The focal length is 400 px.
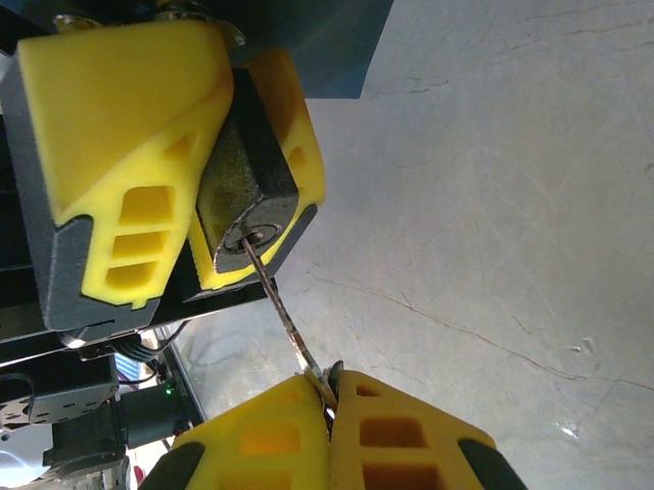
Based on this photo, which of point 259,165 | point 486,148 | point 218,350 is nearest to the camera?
point 259,165

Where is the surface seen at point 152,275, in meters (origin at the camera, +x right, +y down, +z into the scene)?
(-0.036, 0.006, 0.085)

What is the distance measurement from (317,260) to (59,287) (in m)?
0.14

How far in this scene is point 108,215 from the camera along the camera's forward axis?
0.07 metres

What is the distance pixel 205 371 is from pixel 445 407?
12.02 inches

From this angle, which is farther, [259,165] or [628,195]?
[628,195]

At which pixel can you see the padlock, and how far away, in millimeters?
(243, 189), 70 millimeters

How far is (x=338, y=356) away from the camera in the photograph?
0.655 ft

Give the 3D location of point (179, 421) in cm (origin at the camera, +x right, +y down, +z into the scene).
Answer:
(-16.1, 19.7, 44.9)

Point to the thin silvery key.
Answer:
(282, 306)

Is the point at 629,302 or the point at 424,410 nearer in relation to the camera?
the point at 424,410

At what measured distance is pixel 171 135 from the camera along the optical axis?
6.3 centimetres

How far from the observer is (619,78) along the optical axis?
9.2cm

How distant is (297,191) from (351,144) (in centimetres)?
11.2

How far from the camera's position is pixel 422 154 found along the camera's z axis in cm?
14.4

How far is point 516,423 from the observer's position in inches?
4.77

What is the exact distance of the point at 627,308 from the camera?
9.5 centimetres

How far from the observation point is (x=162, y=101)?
0.204 feet

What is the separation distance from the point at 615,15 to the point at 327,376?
106mm
